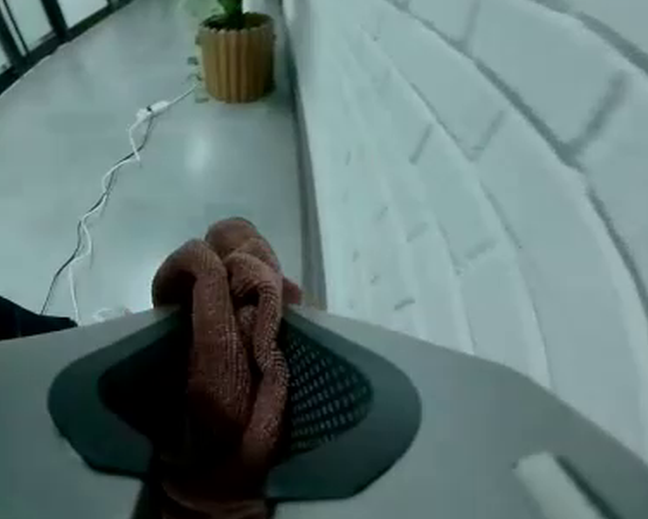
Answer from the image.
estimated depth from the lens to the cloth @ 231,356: 10 cm
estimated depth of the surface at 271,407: 10 cm
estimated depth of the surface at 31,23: 76 cm
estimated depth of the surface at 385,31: 26 cm
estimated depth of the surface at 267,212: 83 cm
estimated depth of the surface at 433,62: 20 cm
